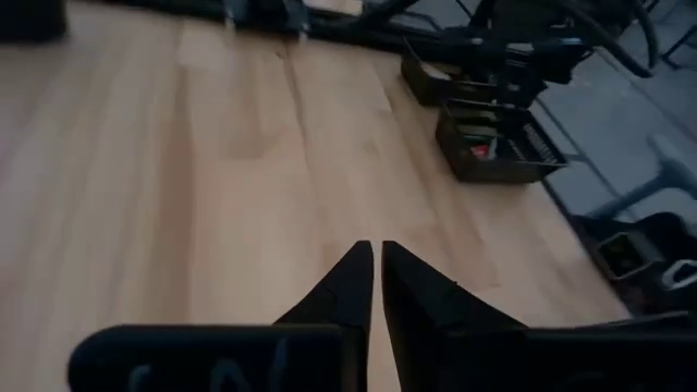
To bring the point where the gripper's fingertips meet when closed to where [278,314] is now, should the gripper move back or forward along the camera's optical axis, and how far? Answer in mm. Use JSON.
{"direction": "forward", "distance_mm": 167}

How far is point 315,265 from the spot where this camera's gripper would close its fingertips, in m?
0.212

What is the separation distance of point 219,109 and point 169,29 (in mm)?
169

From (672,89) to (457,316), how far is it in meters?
4.826

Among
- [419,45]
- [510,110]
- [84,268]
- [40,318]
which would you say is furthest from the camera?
[419,45]

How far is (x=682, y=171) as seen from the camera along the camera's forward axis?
8.152 ft

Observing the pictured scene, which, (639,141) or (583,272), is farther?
(639,141)

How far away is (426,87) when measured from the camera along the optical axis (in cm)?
50.7

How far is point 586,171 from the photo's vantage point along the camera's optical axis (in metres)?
2.128

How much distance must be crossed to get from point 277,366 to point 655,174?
3088 millimetres

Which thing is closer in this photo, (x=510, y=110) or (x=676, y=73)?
(x=510, y=110)

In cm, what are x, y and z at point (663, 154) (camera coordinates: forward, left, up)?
(258.2, -231.7, 33.6)

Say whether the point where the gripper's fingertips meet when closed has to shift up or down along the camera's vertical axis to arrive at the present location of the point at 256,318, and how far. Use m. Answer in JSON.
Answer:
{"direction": "down", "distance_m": 0.072}

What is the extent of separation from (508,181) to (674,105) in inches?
159.78

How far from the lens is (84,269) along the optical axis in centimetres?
25.5

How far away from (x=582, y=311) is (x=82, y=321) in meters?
0.449

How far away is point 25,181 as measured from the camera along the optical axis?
11.15 inches

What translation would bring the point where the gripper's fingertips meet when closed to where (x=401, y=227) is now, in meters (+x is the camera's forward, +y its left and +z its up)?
(0.261, -0.043, -0.010)

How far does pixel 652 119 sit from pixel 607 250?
3.454m

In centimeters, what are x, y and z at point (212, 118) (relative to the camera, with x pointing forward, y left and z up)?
(38.9, 15.3, 9.0)

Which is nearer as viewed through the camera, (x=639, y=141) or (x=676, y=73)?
(x=639, y=141)

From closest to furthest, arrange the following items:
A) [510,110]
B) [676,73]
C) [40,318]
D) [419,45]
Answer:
1. [40,318]
2. [510,110]
3. [419,45]
4. [676,73]

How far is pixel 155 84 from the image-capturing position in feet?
1.297

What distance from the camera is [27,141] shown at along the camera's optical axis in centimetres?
30.6

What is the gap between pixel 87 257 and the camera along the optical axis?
0.261 meters

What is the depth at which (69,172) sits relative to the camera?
0.980ft

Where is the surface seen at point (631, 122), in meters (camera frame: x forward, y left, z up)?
(2.763, -2.221, 0.610)
